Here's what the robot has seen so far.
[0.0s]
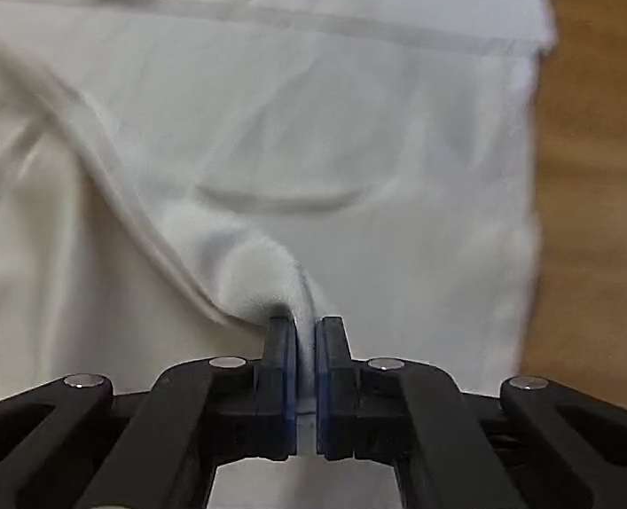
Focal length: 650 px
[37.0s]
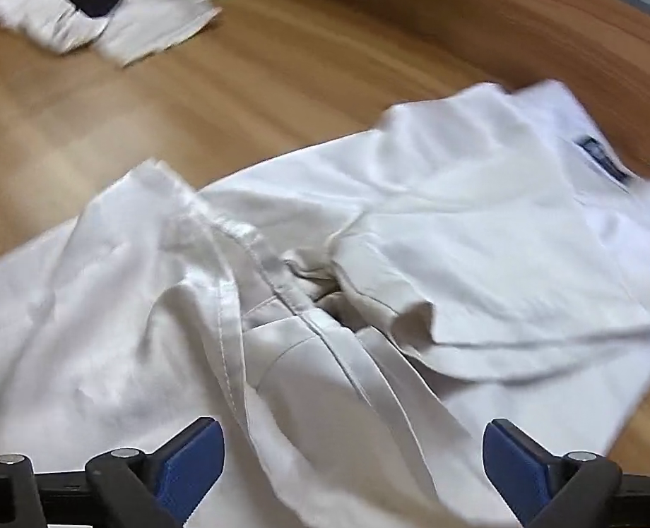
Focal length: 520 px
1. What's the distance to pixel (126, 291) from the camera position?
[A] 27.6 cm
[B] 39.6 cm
[A]
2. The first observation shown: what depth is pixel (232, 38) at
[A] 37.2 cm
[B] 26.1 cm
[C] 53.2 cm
[B]
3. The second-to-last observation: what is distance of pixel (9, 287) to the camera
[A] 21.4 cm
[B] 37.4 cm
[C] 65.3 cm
[A]
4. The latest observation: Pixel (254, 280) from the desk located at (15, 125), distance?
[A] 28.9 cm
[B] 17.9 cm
[A]
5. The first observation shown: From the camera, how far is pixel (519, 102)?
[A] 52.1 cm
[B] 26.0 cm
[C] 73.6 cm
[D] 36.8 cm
[B]
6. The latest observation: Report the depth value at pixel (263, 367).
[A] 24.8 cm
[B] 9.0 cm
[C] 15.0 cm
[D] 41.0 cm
[A]
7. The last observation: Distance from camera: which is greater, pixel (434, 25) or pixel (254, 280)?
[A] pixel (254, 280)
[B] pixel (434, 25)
[B]
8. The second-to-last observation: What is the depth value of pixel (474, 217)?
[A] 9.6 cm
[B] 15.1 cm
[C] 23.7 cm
[C]
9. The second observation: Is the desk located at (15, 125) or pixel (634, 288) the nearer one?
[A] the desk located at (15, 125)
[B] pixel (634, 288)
[B]
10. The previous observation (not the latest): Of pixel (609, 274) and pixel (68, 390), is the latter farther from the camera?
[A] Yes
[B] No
[B]
